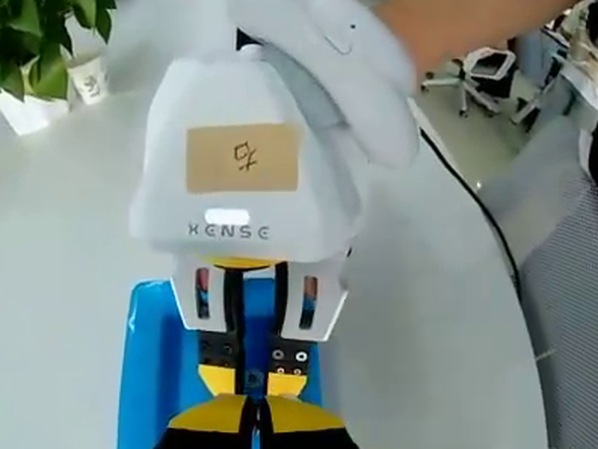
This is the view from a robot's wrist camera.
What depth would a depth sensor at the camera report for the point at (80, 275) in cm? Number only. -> 24.5
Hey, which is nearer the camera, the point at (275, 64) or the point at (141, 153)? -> point at (275, 64)
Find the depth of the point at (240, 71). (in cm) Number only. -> 7.0
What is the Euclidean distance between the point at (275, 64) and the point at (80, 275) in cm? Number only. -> 27.5
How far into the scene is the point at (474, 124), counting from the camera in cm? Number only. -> 186.2
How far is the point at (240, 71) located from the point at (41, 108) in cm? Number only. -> 50.7
